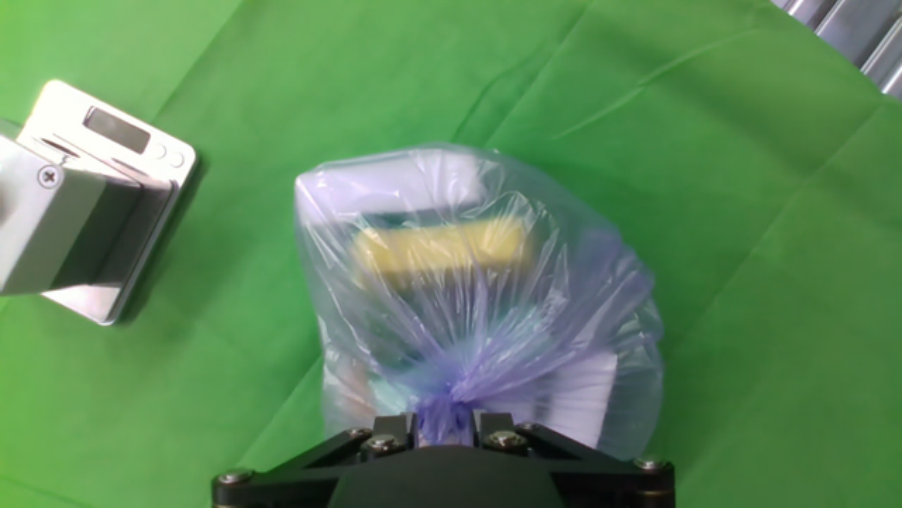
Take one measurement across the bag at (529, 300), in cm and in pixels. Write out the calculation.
Physical span ≈ 18.7 cm
Edges: (309, 285), (656, 310)
Span in the image = √((656 - 309)² + (310 - 285)²) = 348 px
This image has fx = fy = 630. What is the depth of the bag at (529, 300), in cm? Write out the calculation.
Depth = focal length × physical span / span in the image = 630 × 18.7 / 348 = 33.9 cm
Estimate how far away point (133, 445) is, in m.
0.413
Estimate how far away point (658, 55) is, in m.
0.412
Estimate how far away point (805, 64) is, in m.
0.410
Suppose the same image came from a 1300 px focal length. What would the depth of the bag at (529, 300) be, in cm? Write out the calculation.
Depth = focal length × physical span / span in the image = 1300 × 18.7 / 348 = 69.9 cm
